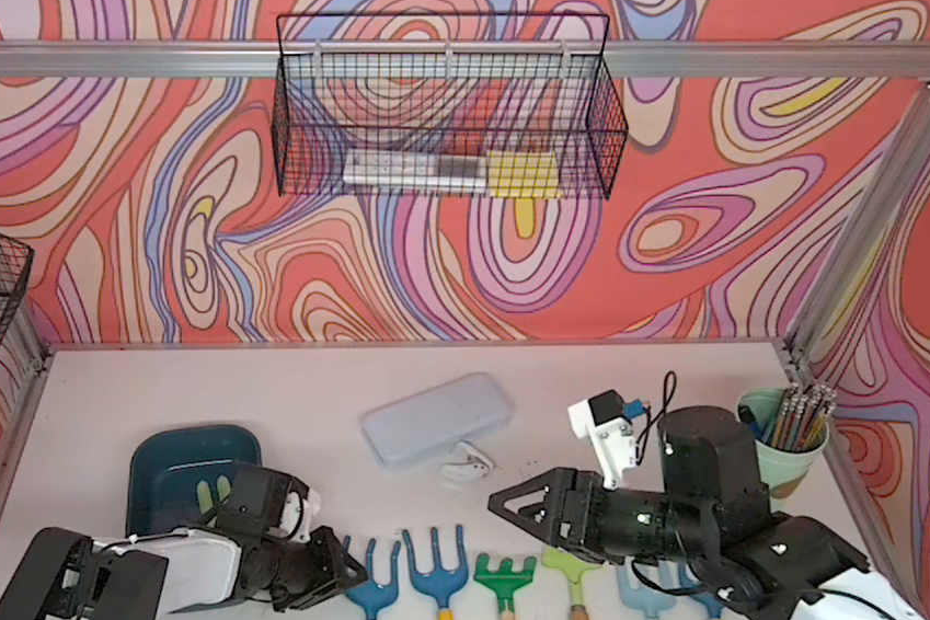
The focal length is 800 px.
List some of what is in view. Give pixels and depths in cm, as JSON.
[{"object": "green rake wooden handle", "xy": [506, 582], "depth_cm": 97.2}, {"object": "blue rake yellow handle", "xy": [440, 584], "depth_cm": 97.4}, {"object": "coloured pencils bunch", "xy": [803, 406], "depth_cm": 91.6}, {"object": "white pencil case", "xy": [438, 416], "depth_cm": 112.1}, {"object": "green pencil cup", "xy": [761, 400], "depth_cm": 98.7}]
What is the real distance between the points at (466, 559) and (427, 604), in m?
0.078
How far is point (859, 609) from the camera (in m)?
0.516
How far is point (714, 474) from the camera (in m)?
0.580
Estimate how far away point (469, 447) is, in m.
1.086
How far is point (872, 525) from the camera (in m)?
1.086
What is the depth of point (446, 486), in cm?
106.7
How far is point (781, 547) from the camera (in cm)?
56.0
